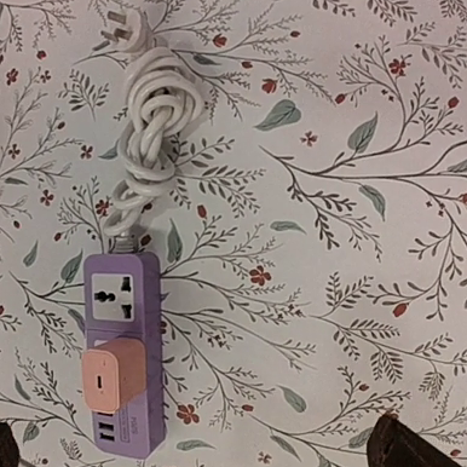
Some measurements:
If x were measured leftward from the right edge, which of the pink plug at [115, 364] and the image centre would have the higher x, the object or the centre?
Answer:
The object.
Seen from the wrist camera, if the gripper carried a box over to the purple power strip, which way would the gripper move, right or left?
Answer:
Left.
